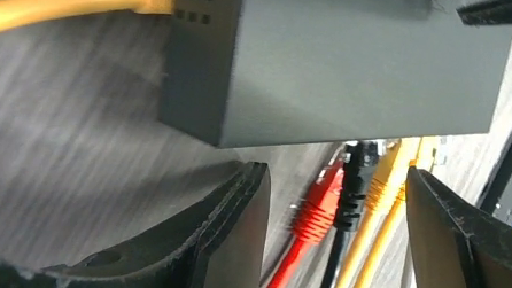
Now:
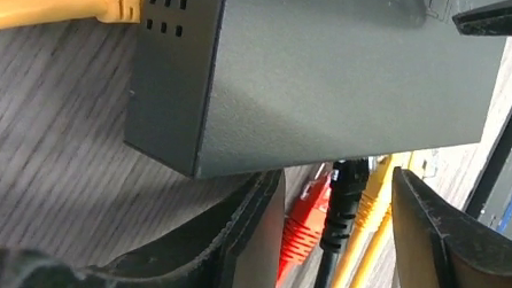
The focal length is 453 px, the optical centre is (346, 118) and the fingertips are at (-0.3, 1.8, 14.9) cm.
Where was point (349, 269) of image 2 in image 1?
[361, 250]
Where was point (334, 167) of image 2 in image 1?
[346, 151]
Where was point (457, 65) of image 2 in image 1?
[463, 56]
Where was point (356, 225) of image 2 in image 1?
[367, 208]
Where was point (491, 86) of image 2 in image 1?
[499, 77]
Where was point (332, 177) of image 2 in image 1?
[344, 160]
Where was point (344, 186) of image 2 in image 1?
[355, 168]
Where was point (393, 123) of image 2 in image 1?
[400, 109]
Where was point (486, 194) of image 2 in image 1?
[501, 189]
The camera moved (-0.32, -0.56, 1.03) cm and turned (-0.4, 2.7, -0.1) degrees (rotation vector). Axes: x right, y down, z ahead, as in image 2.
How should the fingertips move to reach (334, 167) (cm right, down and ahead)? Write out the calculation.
Match in image 1: (346, 151)
Lens distortion: small
Corrected for the turn = (346, 151) rotated by (0.4, -2.7, 0.1) degrees = (325, 148)
Parallax in y = 148 − 167 = -19 px
Pixels from centre = 148 − 118 = 30 px
Depth = (focal length × move down − pixels from centre × move ahead) / parallax = (453 × (-0.56) − 30 × 1.03) / (-19) = (-253.68 − 30.9) / (-19) = -284.58 / (-19) = 15.0 cm
Right of the camera = (x − centre x) × depth / focal length = (334 − 346) × 15.0 / 453 = -0.4 cm
Down from the camera = (y − centre y) × depth / focal length = (167 − 118) × 15.0 / 453 = 1.6 cm
Offset = (right, down, depth) − fingertips = (-0.4, 1.6, 15.0) − (-0.3, 1.8, 14.9) = (-0.1, -0.2, 0.1) cm
Between the fingers? yes
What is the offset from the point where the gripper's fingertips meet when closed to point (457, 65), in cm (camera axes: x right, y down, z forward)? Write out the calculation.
Match in image 1: (463, 56)
Lens distortion: small
Corrected for the turn = (463, 56) rotated by (0.4, -2.7, 0.1) degrees = (441, 54)
Parallax in x = 441 − 457 = -16 px
Pixels from centre = 441 − 346 = 95 px
Depth = (focal length × move right − pixels from centre × move ahead) / parallax = (453 × (-0.32) − 95 × 1.03) / (-16) = (-144.96 − 97.85) / (-16) = -242.81 / (-16) = 15.2 cm
Right of the camera = (x − centre x) × depth / focal length = (457 − 346) × 15.2 / 453 = 3.7 cm
Down from the camera = (y − centre y) × depth / focal length = (65 − 118) × 15.2 / 453 = -1.8 cm
Offset = (right, down, depth) − fingertips = (3.7, -1.8, 15.2) − (-0.3, 1.8, 14.9) = (4.0, -3.6, 0.3) cm
Between the fingers? no
